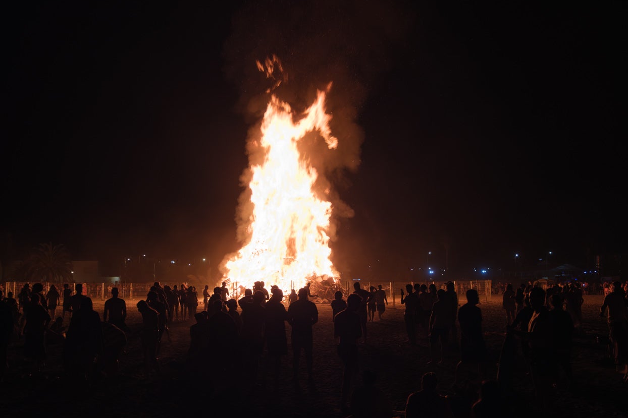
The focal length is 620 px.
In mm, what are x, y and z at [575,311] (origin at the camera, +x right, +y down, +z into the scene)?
(8049, 3172, 19032)

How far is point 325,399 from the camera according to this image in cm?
980

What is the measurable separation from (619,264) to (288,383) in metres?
67.5

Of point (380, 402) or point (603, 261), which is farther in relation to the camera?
point (603, 261)

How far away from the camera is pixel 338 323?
9.71 metres

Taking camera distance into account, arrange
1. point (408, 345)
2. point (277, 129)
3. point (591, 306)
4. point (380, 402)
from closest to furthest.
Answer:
1. point (380, 402)
2. point (408, 345)
3. point (591, 306)
4. point (277, 129)

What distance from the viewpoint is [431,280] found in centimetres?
6538

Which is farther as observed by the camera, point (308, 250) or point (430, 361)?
point (308, 250)

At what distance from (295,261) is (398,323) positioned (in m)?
18.0

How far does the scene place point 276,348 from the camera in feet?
35.2

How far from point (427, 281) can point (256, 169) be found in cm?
2794

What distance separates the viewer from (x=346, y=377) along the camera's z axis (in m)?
9.33

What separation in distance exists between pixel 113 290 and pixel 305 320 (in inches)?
139

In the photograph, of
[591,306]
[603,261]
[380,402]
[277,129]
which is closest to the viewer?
[380,402]

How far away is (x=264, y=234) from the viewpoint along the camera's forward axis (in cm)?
4182

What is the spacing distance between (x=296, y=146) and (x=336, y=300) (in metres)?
25.6

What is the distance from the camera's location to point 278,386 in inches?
424

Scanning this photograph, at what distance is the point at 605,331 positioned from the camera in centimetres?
1957

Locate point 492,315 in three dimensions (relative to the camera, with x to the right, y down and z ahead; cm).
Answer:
(792, 476, 2740)

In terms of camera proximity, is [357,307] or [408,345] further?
[408,345]

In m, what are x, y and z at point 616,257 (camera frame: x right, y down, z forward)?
(34.78, 5.65, 71.43)

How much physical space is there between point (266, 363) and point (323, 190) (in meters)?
29.7

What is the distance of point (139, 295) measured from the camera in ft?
159
